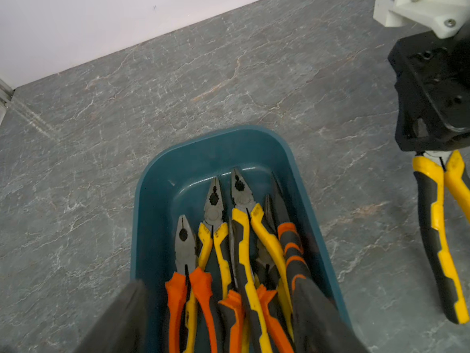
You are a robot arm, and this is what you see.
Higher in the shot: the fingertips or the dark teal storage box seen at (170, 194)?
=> The dark teal storage box seen at (170, 194) is higher in the shot.
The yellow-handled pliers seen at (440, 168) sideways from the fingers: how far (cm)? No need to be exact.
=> Should be 17 centimeters right.
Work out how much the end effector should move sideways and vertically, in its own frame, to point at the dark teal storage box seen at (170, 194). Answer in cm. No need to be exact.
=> Shift 5 centimeters left and 12 centimeters down.
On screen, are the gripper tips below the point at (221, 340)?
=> No.
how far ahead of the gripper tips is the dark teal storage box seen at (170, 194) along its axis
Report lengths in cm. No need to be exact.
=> Roughly 21 centimeters.
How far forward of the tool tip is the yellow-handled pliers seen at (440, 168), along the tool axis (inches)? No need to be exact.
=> The yellow-handled pliers seen at (440, 168): 4 inches.
